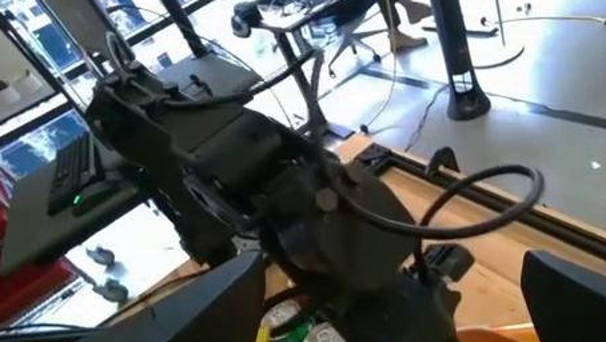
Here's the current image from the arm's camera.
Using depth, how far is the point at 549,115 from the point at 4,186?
2.9 m
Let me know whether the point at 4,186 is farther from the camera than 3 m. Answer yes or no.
no
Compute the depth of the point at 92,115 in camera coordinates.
0.4 m
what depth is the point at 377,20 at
3.8 m
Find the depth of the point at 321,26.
3.7 m
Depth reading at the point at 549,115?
2.1 m
